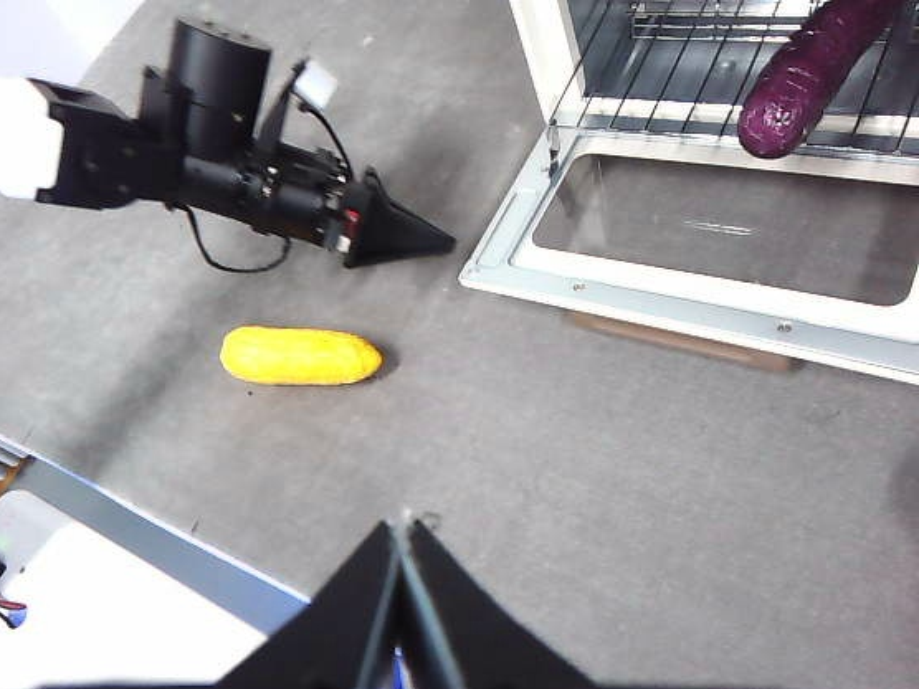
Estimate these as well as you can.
In pixel coordinates where y counts downward from the top row, which of the corn cob or the eggplant has the larger y value?
the corn cob
In a horizontally flipped copy of this photo, which side of the eggplant would the corn cob be on: left or right?
right
After rotating this photo by 360 degrees, is the corn cob to the right or left of the eggplant?
left
